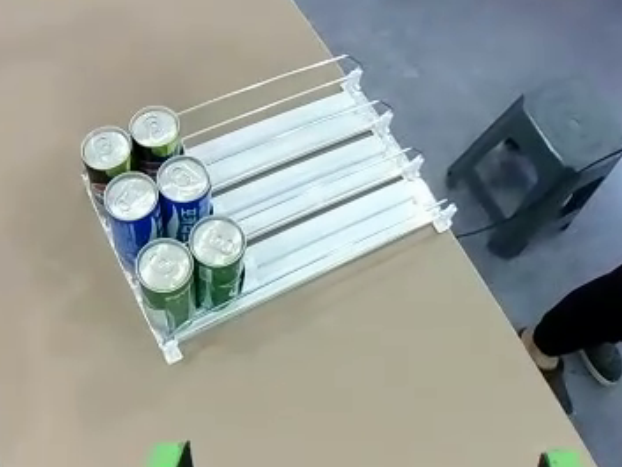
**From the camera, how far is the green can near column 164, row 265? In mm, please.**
About 547 mm.

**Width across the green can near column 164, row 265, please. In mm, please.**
Somewhere near 46 mm.

